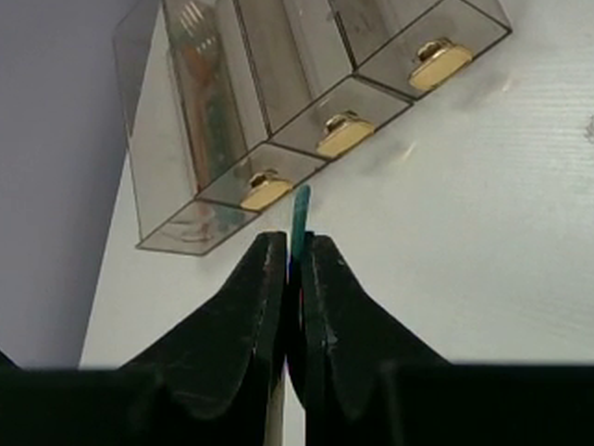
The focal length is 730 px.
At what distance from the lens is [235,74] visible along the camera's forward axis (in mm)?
619

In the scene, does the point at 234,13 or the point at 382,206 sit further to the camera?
the point at 234,13

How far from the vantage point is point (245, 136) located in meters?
0.599

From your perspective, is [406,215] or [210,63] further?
[210,63]

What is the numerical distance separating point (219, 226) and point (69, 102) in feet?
0.827

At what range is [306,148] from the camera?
1.623 ft

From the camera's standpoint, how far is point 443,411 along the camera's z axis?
40 mm

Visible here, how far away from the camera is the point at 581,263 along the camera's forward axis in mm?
384

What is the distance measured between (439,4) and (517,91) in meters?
0.075

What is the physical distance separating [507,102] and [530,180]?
0.050 m

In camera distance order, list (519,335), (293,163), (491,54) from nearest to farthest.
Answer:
1. (519,335)
2. (491,54)
3. (293,163)

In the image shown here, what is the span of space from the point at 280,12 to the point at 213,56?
8.4 centimetres

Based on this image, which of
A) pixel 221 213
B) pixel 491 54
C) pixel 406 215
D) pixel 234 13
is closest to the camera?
pixel 491 54

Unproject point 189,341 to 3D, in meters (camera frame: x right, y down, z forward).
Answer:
(-0.013, 0.014, 0.090)

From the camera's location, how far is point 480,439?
0.037m

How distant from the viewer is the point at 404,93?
1.515 feet

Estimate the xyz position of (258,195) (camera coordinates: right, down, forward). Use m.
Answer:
(-0.028, -0.021, 0.522)

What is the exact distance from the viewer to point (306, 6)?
0.567 metres

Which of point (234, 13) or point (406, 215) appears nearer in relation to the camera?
point (406, 215)

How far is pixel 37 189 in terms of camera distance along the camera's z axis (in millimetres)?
710

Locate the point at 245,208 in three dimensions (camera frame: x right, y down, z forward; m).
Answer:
(-0.039, -0.012, 0.556)

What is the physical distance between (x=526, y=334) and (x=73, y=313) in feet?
1.651

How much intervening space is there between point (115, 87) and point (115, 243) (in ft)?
0.532
